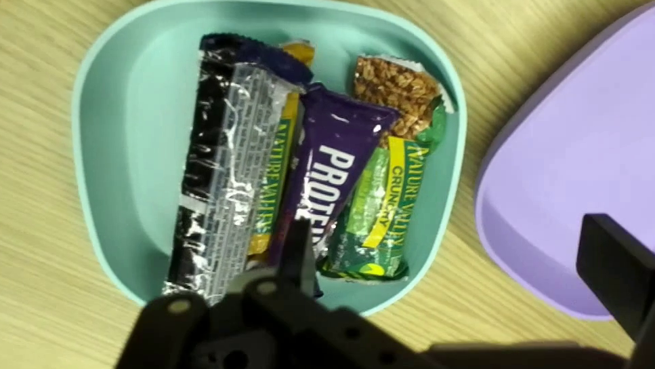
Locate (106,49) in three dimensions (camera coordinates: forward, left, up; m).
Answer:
(0.217, 0.095, 0.058)

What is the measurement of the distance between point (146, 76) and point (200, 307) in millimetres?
172

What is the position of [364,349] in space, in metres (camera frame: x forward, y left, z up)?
(0.084, -0.006, -0.028)

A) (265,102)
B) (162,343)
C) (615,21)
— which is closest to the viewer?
(162,343)

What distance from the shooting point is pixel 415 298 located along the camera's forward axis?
33.7 cm

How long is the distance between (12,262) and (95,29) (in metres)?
0.149

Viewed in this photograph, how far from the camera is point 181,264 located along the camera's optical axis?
0.244 meters

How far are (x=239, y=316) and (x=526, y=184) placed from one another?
0.770 ft

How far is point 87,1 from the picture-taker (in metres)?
0.229

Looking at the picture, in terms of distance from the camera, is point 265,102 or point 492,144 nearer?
point 265,102

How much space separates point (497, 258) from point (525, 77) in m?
0.104

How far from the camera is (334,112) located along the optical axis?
0.755 ft

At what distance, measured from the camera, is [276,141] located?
235mm

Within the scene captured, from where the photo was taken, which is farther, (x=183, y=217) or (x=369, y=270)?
(x=369, y=270)

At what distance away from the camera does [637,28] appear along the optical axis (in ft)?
0.833

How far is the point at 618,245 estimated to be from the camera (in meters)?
0.131

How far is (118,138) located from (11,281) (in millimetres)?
119

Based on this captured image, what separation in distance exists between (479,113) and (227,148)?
0.144 m

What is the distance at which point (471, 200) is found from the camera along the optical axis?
0.302 meters

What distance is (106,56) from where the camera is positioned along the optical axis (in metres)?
0.222

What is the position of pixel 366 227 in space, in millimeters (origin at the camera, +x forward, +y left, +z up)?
(269, -22, -23)

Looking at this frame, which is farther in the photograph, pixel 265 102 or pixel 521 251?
pixel 521 251

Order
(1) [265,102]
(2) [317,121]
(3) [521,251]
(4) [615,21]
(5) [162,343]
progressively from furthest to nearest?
(3) [521,251] → (4) [615,21] → (2) [317,121] → (1) [265,102] → (5) [162,343]
